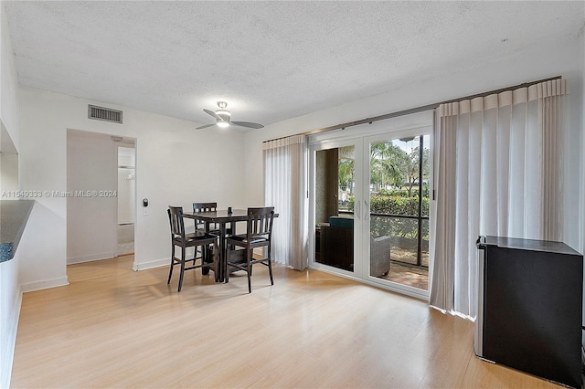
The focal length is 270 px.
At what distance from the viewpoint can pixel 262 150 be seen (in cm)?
502

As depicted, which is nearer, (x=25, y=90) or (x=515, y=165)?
(x=515, y=165)

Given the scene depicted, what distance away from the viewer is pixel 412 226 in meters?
3.24

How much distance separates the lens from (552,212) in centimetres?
216

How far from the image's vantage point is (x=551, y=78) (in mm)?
2217

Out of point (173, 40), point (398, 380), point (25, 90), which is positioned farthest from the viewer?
point (25, 90)

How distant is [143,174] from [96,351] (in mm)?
2748

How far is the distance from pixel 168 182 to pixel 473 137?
4250mm

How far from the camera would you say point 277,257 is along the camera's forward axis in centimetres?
473

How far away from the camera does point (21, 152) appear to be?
3.22m

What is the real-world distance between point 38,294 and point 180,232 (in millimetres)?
1708

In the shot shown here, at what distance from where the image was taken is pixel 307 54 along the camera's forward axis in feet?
7.95

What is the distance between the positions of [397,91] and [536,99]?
4.36ft

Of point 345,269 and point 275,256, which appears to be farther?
point 275,256

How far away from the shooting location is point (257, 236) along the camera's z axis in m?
3.51

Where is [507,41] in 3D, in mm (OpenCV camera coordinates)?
(1746, -1242, 2203)

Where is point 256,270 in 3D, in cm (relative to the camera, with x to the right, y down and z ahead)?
(-56, 118, 419)

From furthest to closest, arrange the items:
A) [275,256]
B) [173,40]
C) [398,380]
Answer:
[275,256] > [173,40] > [398,380]

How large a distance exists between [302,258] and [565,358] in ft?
9.67

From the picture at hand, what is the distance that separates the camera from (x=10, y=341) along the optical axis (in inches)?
76.1

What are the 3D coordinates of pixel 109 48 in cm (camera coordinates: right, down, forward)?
(-158, -126, 235)

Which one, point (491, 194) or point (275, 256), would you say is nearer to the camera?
point (491, 194)

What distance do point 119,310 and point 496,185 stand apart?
12.6 feet
